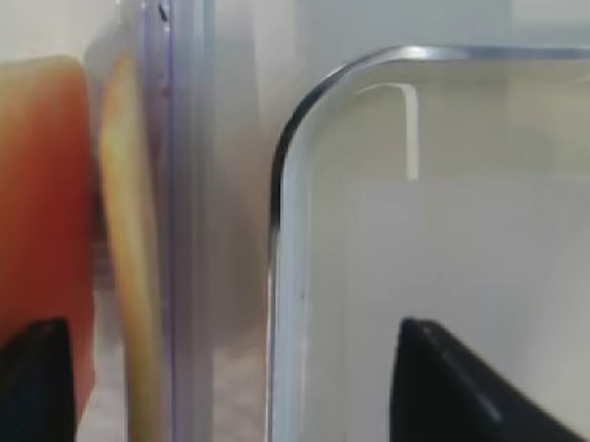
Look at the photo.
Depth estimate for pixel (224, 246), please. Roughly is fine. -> 0.20 metres
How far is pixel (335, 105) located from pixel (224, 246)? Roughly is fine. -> 0.05 metres
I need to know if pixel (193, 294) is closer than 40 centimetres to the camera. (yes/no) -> yes
